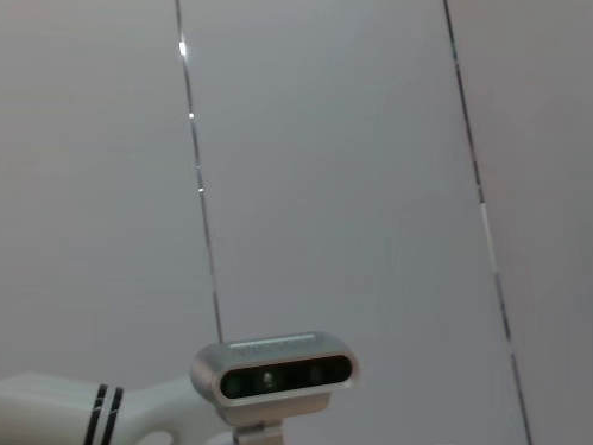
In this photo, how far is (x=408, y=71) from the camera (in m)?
1.05

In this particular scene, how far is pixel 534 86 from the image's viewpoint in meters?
0.91

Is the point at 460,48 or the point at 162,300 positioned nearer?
the point at 162,300

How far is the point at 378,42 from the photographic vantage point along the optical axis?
41.40 inches

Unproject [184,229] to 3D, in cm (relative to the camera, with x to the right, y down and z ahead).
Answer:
(-14.7, 0.9, 94.5)

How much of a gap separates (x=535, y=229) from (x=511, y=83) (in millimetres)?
197

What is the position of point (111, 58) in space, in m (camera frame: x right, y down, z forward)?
(-0.245, -0.217, 0.960)

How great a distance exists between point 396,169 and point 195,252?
12.19 inches

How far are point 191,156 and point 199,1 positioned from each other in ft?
0.72

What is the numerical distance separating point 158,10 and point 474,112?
46.9cm

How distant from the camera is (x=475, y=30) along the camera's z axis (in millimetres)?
1024

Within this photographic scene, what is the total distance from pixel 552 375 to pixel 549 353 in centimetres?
3.0

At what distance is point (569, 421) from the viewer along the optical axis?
916 millimetres

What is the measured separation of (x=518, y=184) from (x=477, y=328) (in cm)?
20.9

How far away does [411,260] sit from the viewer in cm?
100.6

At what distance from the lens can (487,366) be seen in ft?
3.29

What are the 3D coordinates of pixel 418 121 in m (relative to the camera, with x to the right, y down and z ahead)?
(0.178, -0.147, 1.045)

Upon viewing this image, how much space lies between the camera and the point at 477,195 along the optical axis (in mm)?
1043

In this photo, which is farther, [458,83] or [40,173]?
[458,83]

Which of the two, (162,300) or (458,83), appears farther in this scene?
(458,83)

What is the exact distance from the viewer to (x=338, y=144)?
1.01 metres
